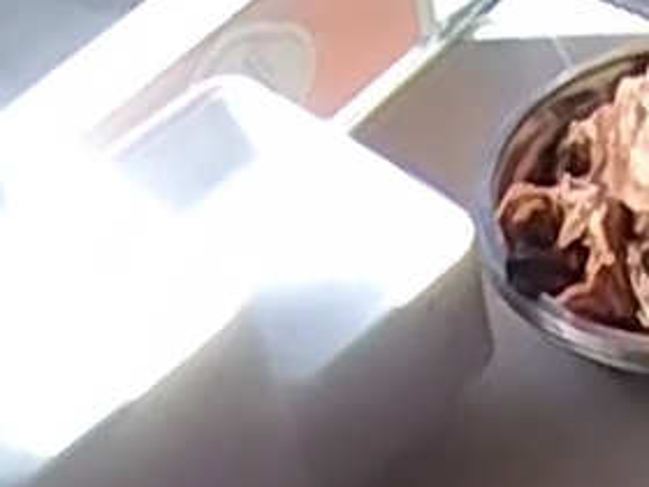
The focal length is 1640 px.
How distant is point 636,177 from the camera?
735 millimetres

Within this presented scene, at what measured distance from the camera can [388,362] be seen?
0.68 metres

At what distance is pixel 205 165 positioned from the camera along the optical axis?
794mm

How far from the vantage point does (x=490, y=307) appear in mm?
736

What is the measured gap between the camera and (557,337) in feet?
2.44

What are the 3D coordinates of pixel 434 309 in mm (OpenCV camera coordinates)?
(47, 28, 705)

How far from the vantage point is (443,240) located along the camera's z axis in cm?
71.7

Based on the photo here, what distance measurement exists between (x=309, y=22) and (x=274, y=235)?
0.16 metres

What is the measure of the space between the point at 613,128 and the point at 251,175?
178mm

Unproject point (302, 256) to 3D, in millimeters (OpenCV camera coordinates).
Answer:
(-10, 6, 764)

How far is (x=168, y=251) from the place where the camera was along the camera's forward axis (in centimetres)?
79.6

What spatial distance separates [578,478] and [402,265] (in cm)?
12.5

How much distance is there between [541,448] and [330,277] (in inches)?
4.84

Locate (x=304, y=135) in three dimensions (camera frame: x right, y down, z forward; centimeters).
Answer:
(-0.9, -5.1, 79.4)

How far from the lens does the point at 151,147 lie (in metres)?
0.79

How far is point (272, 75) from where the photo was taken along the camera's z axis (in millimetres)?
904
